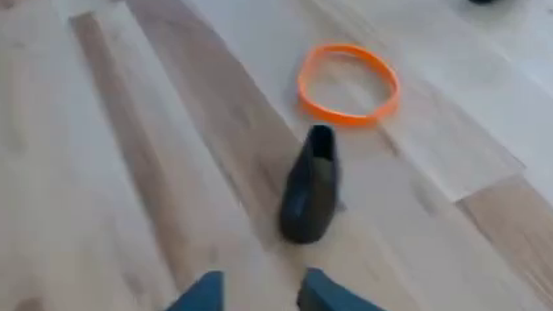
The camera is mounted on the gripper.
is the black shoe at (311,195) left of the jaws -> nope
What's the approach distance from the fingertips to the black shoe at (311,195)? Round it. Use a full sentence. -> The black shoe at (311,195) lies ahead of the gripper tips, along the gripper axis, by 8 cm.
